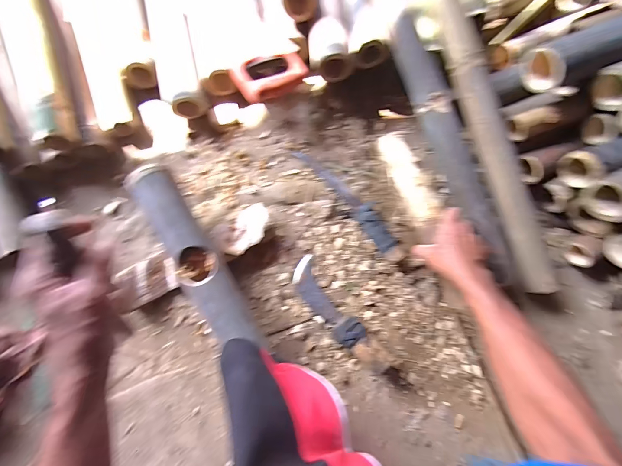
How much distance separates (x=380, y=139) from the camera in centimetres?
60.7

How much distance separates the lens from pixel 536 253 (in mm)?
566

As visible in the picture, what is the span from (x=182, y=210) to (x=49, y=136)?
0.849 ft

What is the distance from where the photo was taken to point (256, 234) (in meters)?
0.569

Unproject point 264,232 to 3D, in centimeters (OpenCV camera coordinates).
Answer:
(-8.5, 0.0, 56.4)

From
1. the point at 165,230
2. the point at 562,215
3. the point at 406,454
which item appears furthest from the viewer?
the point at 562,215

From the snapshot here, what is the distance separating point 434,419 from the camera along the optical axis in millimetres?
555

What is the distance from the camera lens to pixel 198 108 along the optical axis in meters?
0.621

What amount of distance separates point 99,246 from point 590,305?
2.695 feet

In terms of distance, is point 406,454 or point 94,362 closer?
point 94,362

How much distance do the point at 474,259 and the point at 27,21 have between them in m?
0.954

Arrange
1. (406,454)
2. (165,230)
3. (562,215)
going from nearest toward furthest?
(165,230) < (406,454) < (562,215)

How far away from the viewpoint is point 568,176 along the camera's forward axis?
58.1 cm

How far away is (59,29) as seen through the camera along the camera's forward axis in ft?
1.946

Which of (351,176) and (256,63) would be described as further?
(351,176)

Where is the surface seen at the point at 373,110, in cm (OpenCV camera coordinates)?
(14.2, -27.9, 70.7)

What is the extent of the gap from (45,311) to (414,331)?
547 millimetres

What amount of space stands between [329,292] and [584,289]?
50.0cm

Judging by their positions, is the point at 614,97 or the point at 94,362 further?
the point at 614,97

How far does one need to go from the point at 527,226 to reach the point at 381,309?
30.6 centimetres

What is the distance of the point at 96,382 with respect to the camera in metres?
0.294

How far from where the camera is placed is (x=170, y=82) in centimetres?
60.4

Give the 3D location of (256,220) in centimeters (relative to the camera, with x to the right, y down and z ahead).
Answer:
(-10.1, -2.4, 57.3)
